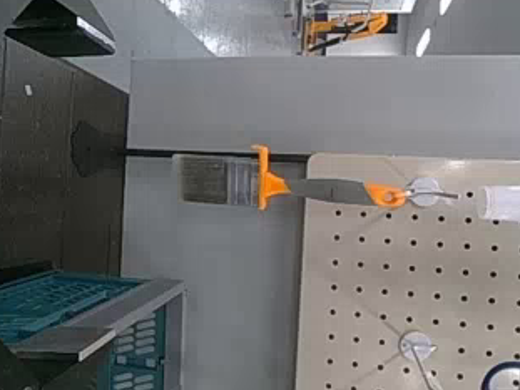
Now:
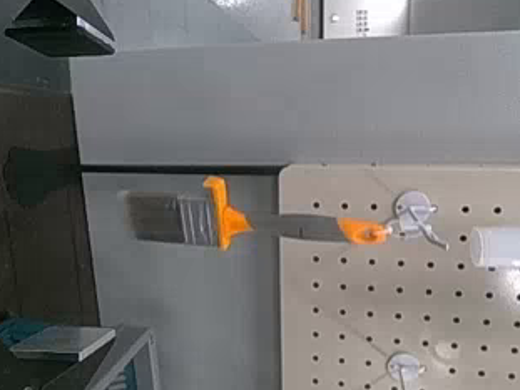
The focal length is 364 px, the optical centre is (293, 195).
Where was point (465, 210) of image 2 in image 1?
[469, 194]
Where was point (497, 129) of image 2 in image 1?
[494, 132]
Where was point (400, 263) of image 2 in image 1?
[413, 242]
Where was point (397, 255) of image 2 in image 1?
[410, 234]
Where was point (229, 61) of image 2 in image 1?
[270, 69]
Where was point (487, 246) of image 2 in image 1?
[492, 200]
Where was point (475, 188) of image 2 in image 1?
[477, 176]
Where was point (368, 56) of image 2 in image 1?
[386, 69]
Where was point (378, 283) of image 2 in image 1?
[393, 262]
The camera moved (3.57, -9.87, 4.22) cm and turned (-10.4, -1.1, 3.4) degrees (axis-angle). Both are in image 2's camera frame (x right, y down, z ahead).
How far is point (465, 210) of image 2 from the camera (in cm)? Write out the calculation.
Match in image 1: (469, 194)
Lens distortion: small
Without the rotation = (469, 194) rotated by (10.4, 1.1, -3.4) degrees = (479, 116)
Disparity in y = 116 - 210 = -94 px
Pixels from centre = 116 - 195 = -79 px
Depth = (focal length * move down - pixels from centre * move ahead) / disparity = (364 * (-9.87) - (-79) * 4.22) / (-94) = (-3592.68 - (-333.38)) / (-94) = -3259.3 / (-94) = 34.7 cm
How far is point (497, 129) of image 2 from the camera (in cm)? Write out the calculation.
Match in image 1: (494, 132)
Lens distortion: small
Without the rotation = (494, 132) rotated by (10.4, 1.1, -3.4) degrees = (508, 47)
Disparity in y = 47 - 129 = -82 px
Pixels from centre = 47 - 195 = -148 px
Depth = (focal length * move down - pixels from centre * move ahead) / disparity = (364 * (-9.87) - (-148) * 4.22) / (-82) = (-3592.68 - (-624.56)) / (-82) = -2968.12 / (-82) = 36.2 cm
